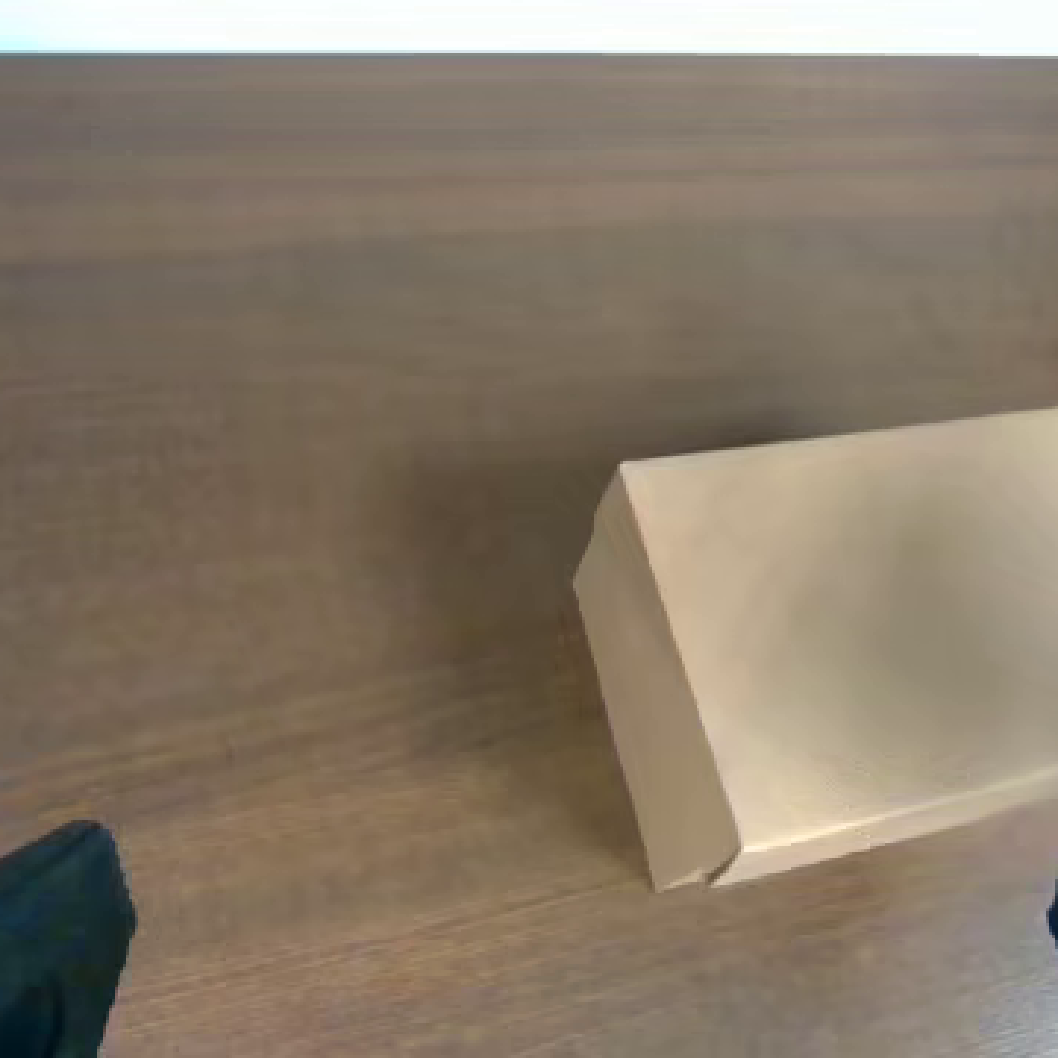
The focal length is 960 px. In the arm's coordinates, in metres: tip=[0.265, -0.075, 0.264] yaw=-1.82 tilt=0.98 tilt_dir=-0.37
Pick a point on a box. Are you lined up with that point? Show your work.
Box: pixel (900, 648)
Going straight down, the gripper lands at: (456, 1012)
Offset right in the picture ≈ 0.131 m
Offset up in the picture ≈ 0.105 m
Picture right, in the arm's axes = (cos(yaw), sin(yaw)) = (cos(-1.82), sin(-1.82)) = (-0.247, -0.969)
Picture up, in the arm's axes = (-sin(yaw), cos(yaw)) = (0.969, -0.247)
Move = offset right · picture right + offset up · picture up = 0.131 · (-0.247, -0.969) + 0.105 · (0.969, -0.247) = (0.069, -0.153) m
New position = tip + move = (0.265, -0.075) + (0.069, -0.153) = (0.334, -0.228) m
Length of the move = √(0.069² + (-0.153)²) = 0.168 m
Lined up (within 0.02 m)? 0.168 ≥ 0.02, so no
